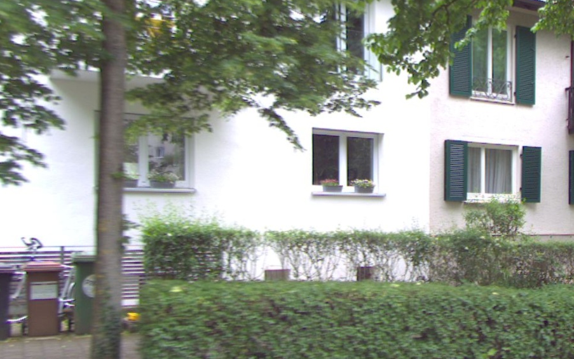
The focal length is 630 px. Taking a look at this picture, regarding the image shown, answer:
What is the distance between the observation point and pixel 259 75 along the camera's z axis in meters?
4.54

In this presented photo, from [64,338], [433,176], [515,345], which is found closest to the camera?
[515,345]

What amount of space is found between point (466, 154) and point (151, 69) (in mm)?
10390

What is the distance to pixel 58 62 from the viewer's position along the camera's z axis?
4.71m

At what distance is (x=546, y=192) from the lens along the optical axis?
15534 millimetres

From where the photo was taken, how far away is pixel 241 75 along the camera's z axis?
4.44 m

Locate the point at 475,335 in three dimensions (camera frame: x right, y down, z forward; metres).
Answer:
(1.73, 1.37, 5.53)

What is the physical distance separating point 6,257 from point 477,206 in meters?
9.98

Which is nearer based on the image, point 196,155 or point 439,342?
point 439,342

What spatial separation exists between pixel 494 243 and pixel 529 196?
15.0ft

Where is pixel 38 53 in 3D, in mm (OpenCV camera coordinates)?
(-1605, -783, 4388)

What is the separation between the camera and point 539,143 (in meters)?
15.5

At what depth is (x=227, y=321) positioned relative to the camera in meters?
4.54

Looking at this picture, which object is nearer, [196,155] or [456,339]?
[456,339]

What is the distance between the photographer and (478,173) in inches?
584

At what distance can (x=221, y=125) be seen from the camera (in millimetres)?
11986

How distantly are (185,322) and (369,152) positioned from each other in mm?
9624

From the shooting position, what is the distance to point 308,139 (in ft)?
41.7

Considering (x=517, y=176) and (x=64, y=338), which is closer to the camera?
(x=64, y=338)

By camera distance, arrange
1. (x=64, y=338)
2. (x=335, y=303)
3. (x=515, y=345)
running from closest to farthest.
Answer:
(x=335, y=303) < (x=515, y=345) < (x=64, y=338)

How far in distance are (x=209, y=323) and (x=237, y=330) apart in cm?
26

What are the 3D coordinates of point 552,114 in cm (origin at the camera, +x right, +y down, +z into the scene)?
(688, -165, 1573)

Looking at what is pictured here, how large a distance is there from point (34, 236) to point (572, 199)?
1277 centimetres
